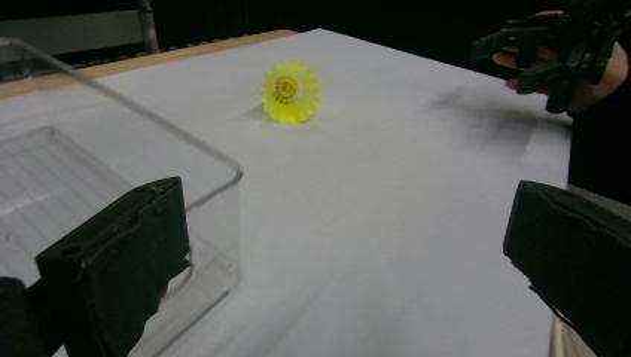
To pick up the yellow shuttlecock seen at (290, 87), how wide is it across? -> Close to 6.4 cm.
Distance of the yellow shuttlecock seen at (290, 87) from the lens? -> About 34.2 cm from the camera.
